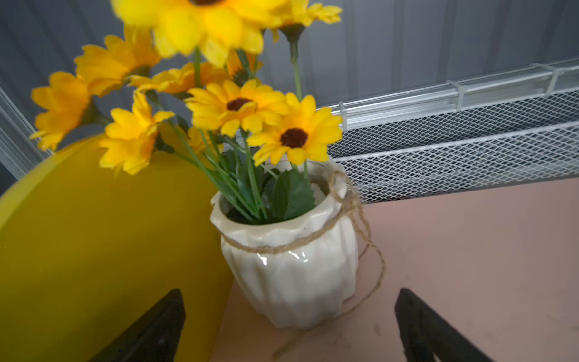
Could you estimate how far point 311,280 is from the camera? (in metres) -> Roughly 0.118 metres.
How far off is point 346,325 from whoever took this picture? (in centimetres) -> I'd estimate 13.8 centimetres.
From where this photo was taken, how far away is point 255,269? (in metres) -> Estimated at 0.116 metres.
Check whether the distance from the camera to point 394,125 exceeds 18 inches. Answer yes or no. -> No
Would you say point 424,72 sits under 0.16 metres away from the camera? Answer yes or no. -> No
